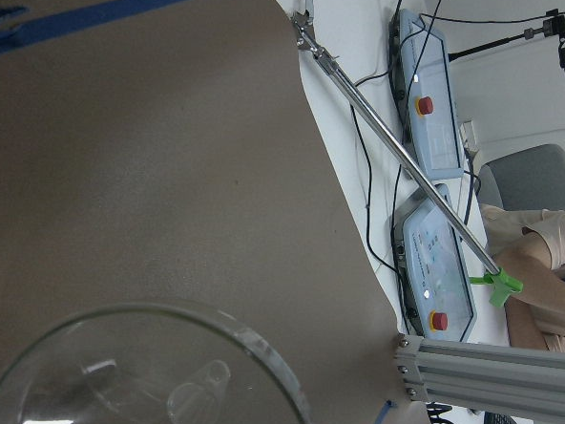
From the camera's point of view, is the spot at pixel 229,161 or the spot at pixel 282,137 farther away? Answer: The spot at pixel 282,137 is further away.
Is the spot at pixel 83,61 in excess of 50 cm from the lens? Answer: no
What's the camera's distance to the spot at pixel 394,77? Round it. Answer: About 77 cm.
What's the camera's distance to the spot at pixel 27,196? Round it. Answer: 20 cm or so.
